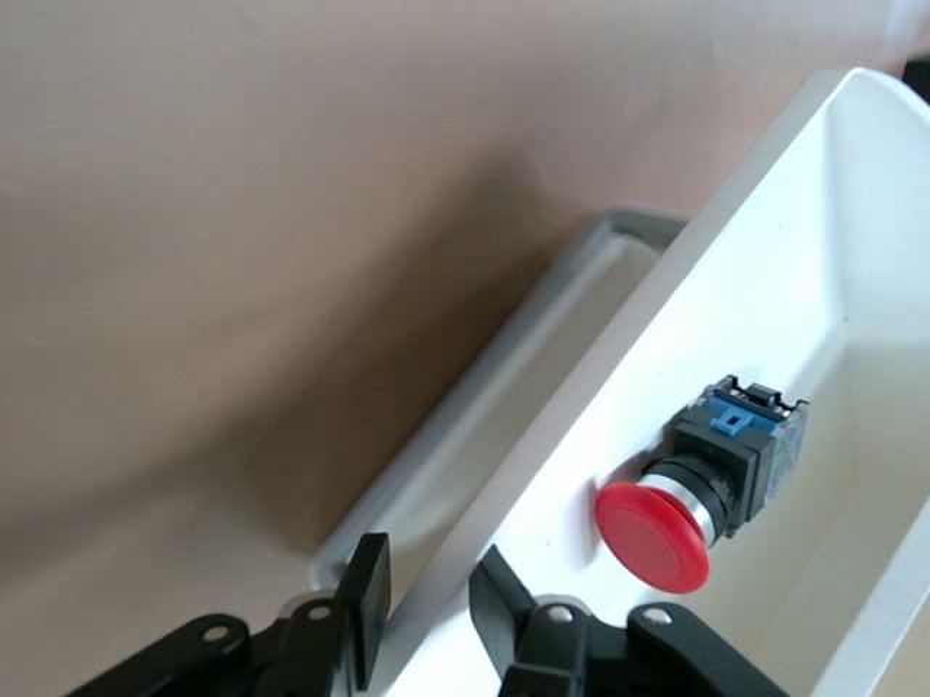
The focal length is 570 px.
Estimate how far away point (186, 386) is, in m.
0.237
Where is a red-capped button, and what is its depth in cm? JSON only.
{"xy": [647, 526], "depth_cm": 19.6}
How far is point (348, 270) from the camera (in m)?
0.265
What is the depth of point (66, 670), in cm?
25.0
